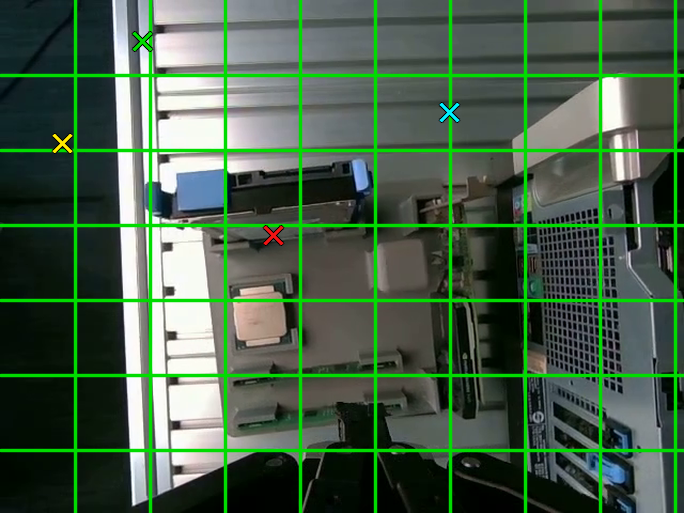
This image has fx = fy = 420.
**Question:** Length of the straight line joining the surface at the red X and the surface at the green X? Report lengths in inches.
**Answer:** ~9.0 inches

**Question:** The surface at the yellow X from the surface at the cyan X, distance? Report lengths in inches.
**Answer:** Around 49.4 inches.

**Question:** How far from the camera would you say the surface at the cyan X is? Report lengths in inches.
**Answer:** Estimated at 15.3 inches.

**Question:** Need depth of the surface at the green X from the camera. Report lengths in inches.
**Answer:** Roughly 14.9 inches.

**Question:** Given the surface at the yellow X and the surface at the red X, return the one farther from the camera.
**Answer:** The surface at the yellow X is farther.

